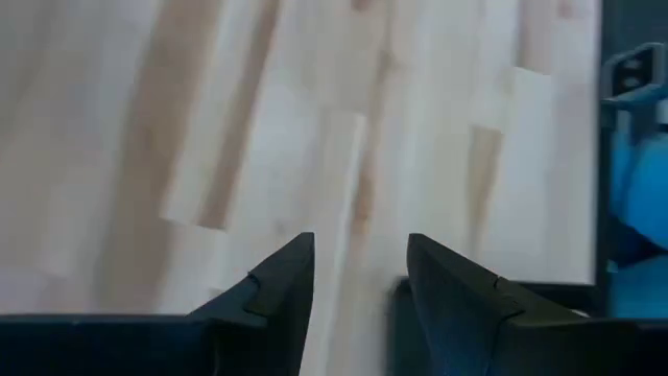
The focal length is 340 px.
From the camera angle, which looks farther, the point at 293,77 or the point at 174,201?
the point at 293,77

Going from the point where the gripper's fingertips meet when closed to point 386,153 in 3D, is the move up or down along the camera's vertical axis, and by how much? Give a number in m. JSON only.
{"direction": "up", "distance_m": 0.051}

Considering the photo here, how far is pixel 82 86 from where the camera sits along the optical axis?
0.780ft

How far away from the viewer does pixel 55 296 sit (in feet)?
0.709

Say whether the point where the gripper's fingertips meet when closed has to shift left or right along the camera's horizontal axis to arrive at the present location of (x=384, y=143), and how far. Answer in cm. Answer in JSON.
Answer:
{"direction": "right", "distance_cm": 3.0}

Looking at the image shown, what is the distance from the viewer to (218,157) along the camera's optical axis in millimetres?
250

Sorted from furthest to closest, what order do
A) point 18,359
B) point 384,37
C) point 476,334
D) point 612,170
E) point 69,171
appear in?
point 612,170 > point 384,37 > point 69,171 > point 476,334 > point 18,359

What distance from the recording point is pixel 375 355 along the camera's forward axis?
0.832 ft

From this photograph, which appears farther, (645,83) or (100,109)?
(645,83)

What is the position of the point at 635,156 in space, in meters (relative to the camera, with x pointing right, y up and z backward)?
(0.299, 0.035, -0.335)

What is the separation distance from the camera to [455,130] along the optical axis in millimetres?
295

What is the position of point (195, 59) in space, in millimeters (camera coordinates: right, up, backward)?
(-108, 101, -257)

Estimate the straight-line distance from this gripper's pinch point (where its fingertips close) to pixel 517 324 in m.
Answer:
0.058

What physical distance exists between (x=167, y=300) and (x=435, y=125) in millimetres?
248

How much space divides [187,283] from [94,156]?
11.0cm

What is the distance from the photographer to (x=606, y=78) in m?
0.342

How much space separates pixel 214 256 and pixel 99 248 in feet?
0.244

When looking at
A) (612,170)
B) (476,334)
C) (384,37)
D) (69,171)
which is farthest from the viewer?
(612,170)

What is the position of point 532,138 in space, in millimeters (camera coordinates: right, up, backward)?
(182, 49, -311)

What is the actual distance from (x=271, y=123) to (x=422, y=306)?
0.666 ft

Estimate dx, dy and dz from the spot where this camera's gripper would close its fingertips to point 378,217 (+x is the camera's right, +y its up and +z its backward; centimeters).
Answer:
(2.3, -0.2, -15.9)

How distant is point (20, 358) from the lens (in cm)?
3.4

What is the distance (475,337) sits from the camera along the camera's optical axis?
6.6 centimetres

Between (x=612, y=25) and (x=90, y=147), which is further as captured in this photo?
(x=612, y=25)

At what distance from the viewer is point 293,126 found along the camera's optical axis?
26.5cm

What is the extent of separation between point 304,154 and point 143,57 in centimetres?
13.9

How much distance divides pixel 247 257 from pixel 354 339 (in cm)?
10.0
